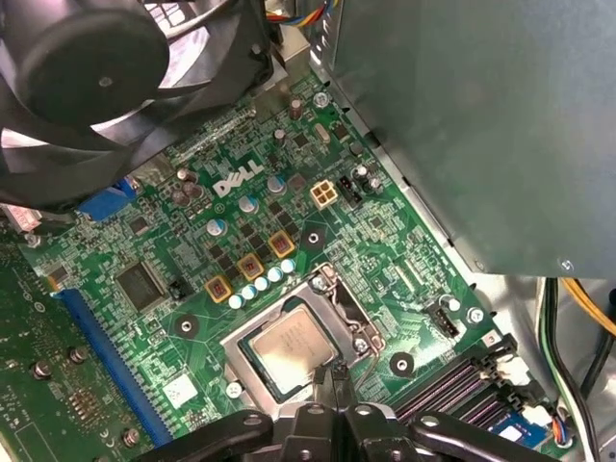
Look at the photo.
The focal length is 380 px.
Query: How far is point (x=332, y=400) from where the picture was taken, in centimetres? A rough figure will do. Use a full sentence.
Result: The estimated depth of point (x=332, y=400) from the camera is 13 cm.
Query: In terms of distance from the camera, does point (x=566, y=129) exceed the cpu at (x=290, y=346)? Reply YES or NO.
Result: NO.
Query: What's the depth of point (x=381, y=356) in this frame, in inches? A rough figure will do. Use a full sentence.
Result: Seen from the camera, point (x=381, y=356) lies at a depth of 7 in.
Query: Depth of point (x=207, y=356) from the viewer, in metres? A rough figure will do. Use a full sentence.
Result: Point (x=207, y=356) appears at a camera distance of 0.18 m.
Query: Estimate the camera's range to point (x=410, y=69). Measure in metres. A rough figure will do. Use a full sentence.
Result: From where the picture was taken, point (x=410, y=69) is about 0.13 m away.
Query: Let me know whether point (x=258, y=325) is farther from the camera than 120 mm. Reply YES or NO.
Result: YES.
